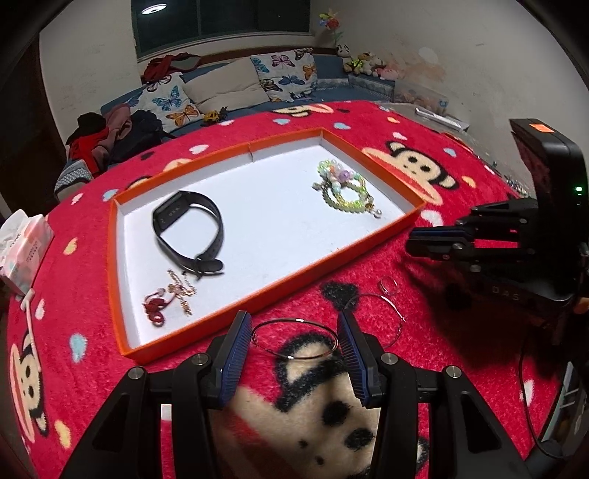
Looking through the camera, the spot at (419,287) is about 180 mm away.
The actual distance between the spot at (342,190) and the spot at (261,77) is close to 1745 mm.
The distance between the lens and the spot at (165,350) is 129 mm.
